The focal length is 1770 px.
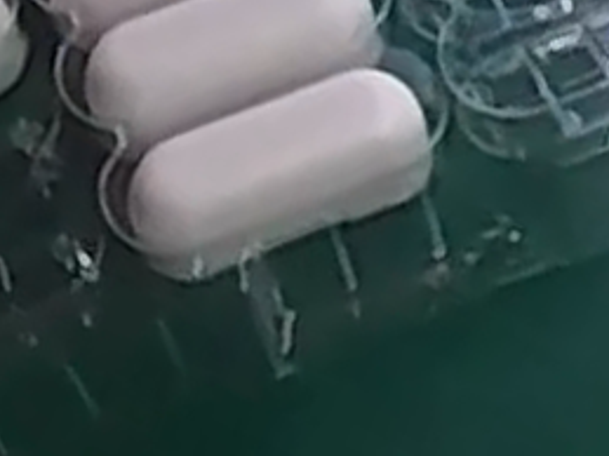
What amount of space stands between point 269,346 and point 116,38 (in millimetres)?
73

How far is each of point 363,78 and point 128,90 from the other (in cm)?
5.0

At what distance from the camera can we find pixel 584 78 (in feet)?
1.253

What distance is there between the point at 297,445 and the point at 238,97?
0.239 ft

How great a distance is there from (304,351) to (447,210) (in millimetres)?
43

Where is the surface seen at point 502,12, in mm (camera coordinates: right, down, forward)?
(43, -47, 389)

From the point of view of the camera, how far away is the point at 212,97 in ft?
1.209

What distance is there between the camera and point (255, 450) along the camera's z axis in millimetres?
360

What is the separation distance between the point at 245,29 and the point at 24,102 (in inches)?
2.43

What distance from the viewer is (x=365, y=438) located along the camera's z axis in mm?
362

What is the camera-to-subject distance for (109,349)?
362 millimetres

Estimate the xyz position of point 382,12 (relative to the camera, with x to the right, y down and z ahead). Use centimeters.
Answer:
(1.7, -4.7, 38.4)

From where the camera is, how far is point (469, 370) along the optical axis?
367mm

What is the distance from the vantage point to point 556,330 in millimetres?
370

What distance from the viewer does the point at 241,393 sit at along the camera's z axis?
1.191 feet

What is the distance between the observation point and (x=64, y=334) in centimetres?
36.5

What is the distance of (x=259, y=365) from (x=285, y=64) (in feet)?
0.207

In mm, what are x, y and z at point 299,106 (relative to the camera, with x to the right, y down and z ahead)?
(-1, -25, 364)
